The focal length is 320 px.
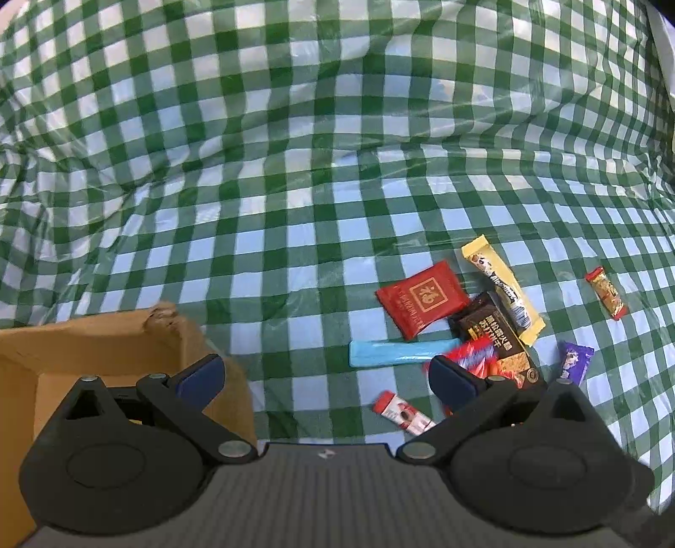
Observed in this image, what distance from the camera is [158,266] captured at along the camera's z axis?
1.136ft

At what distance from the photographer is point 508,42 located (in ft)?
0.896

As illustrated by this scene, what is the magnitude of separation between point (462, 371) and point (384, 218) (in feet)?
0.864

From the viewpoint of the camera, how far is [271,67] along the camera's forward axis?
0.989 ft

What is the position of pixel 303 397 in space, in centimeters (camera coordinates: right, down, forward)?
(-2.2, 10.1, 26.2)

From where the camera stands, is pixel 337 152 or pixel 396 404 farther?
pixel 337 152

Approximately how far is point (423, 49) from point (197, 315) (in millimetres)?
408

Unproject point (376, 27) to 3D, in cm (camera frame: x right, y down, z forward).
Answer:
(5.6, -29.6, 27.3)

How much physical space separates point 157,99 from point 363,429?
442mm

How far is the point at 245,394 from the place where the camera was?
0.257 meters

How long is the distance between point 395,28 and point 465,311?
13.06 inches

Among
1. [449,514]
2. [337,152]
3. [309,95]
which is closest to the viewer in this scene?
[449,514]

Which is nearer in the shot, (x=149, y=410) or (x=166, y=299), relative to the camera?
(x=149, y=410)

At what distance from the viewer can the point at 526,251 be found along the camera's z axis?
1.015ft

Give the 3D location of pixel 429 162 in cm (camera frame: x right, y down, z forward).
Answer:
(13.0, -15.5, 37.2)

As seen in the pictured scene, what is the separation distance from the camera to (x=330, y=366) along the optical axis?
0.273 meters

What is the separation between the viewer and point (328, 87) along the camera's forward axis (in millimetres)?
327

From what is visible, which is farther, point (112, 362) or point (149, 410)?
point (112, 362)

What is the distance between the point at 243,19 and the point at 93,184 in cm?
31.5

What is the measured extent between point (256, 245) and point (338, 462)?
31.3cm

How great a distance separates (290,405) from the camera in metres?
0.260

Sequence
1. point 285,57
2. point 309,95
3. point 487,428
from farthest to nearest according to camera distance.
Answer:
point 309,95
point 285,57
point 487,428

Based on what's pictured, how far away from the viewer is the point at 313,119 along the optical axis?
1.172 ft
